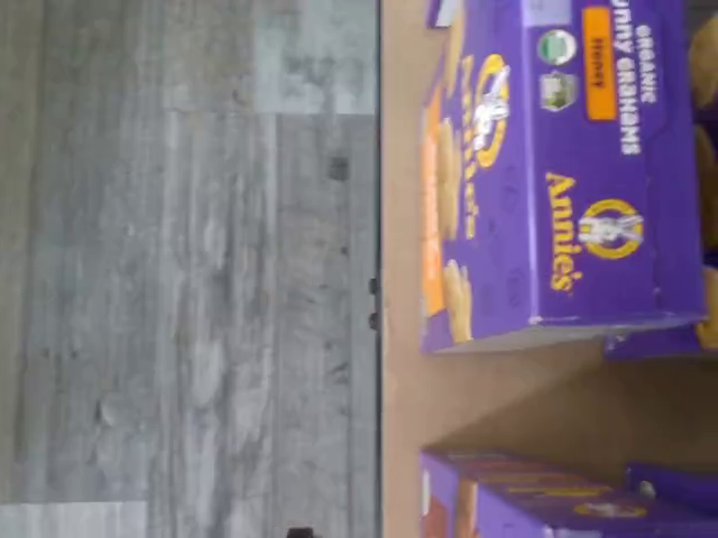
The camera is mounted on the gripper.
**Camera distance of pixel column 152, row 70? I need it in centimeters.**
about 45.6 centimeters

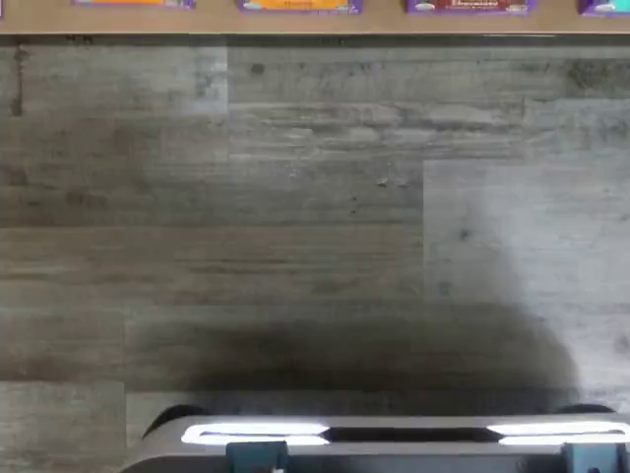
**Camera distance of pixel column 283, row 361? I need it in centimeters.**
about 77.4 centimeters

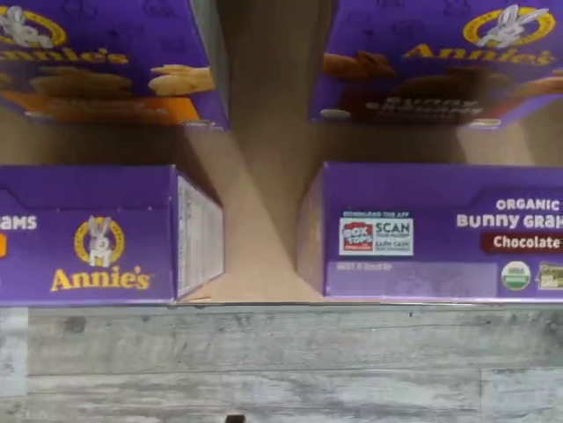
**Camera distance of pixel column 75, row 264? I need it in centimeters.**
about 17.3 centimeters

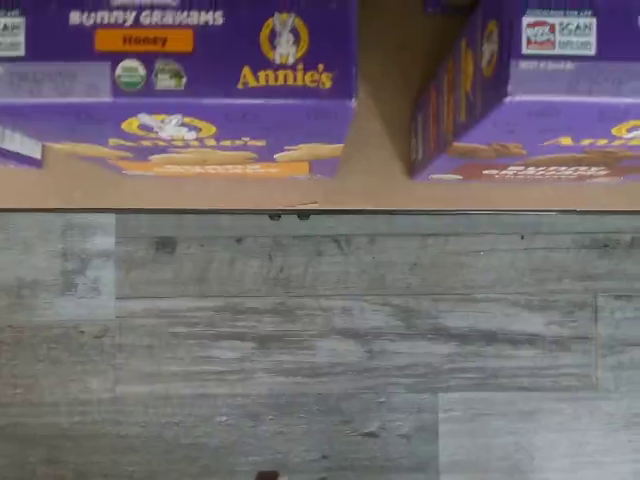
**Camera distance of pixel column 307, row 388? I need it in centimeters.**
about 46.9 centimeters

